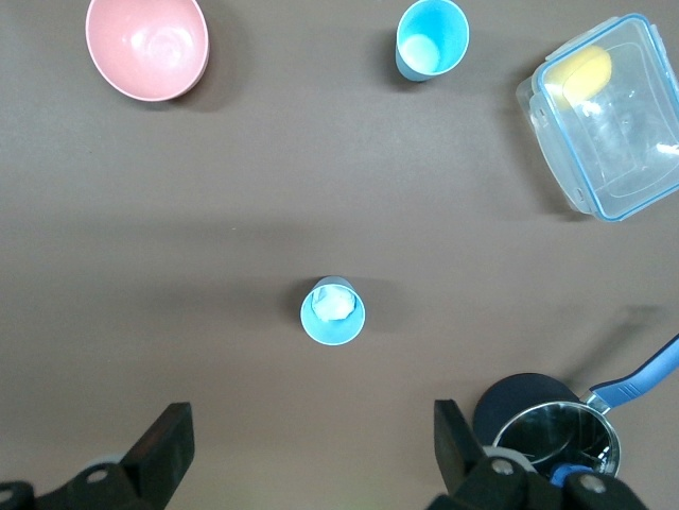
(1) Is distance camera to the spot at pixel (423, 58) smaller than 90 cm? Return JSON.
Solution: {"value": true}
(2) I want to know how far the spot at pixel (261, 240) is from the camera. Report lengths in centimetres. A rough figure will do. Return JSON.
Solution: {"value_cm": 55}
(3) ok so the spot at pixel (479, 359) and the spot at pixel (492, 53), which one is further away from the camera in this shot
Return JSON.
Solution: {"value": "spot at pixel (479, 359)"}
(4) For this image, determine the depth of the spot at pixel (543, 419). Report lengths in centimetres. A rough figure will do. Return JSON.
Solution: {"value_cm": 53}
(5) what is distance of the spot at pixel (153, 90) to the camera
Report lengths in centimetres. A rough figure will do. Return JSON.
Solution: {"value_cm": 49}
